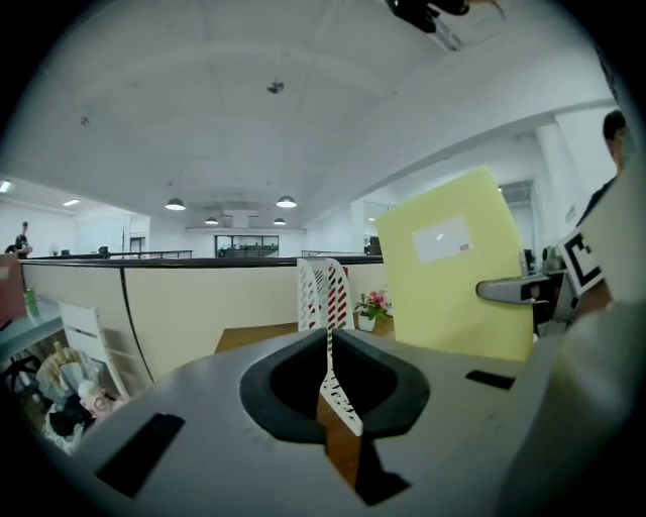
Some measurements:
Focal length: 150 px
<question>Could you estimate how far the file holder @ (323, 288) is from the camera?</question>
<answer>approx. 39.3 cm</answer>
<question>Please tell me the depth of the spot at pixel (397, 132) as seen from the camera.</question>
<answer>approx. 177.6 cm</answer>
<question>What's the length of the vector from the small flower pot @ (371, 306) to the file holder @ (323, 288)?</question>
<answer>approx. 26.0 cm</answer>
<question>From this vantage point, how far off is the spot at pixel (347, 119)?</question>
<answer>approx. 237.7 cm</answer>
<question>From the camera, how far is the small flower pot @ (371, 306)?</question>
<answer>approx. 54.8 cm</answer>
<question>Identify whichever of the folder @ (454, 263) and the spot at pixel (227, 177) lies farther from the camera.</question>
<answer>the spot at pixel (227, 177)</answer>
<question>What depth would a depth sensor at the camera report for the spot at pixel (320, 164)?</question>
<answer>approx. 367.9 cm</answer>
